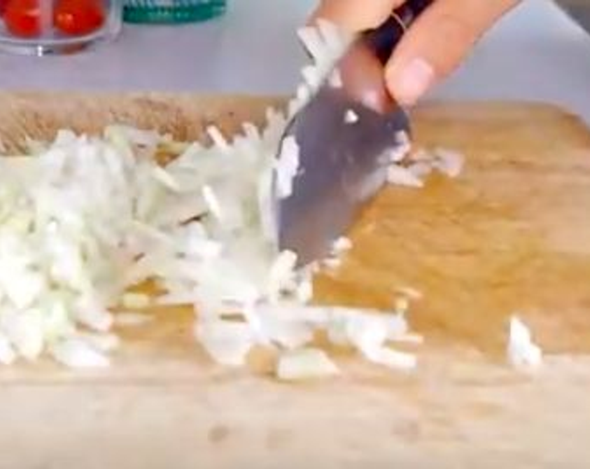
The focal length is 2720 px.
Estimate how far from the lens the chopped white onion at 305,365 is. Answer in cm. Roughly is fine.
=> 79 cm
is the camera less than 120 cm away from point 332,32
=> Yes
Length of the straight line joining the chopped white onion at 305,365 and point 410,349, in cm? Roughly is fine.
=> 3 cm
